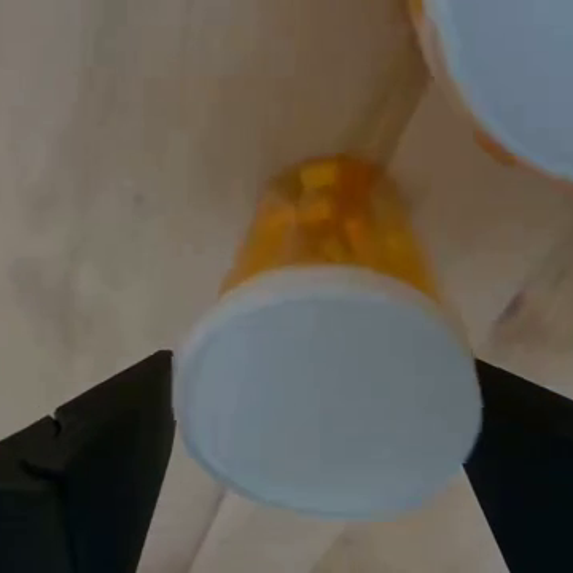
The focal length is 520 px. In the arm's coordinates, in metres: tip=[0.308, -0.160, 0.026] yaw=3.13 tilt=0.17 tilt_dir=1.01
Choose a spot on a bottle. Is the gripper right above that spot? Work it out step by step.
Bottle: at (320, 374)
Going straight down, the gripper lands at: (320, 382)
Offset right in the picture ≈ 0.000 m
Offset up in the picture ≈ 0.022 m
Picture right, in the arm's axes = (cos(yaw), sin(yaw)) = (cos(3.13), sin(3.13)) = (-1.000, 0.012)
Picture up, in the arm's axes = (-sin(yaw), cos(yaw)) = (-0.012, -1.000)
Move = offset right * picture right + offset up * picture up = 0.000 * (-1.000, 0.012) + 0.022 * (-0.012, -1.000) = (0.000, -0.022) m
Goal = tip + move = (0.308, -0.160) + (0.000, -0.022) = (0.308, -0.182) m
Distance to move = sqrt(0.000^2 + (-0.022)^2) = 0.022 m
Lined up (within 0.02 m)? 0.022 >= 0.02, so no
